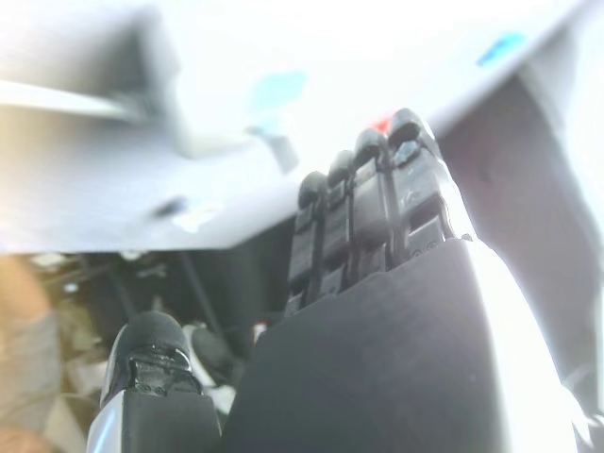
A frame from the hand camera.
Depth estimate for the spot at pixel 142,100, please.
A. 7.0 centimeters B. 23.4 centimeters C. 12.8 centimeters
C.
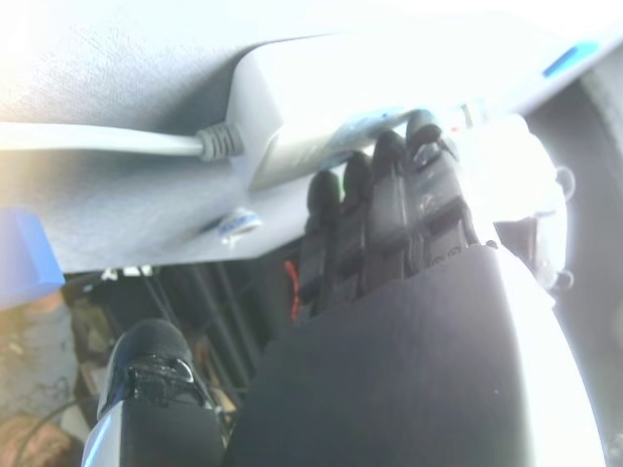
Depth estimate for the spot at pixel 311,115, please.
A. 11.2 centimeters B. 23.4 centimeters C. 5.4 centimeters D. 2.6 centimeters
A.
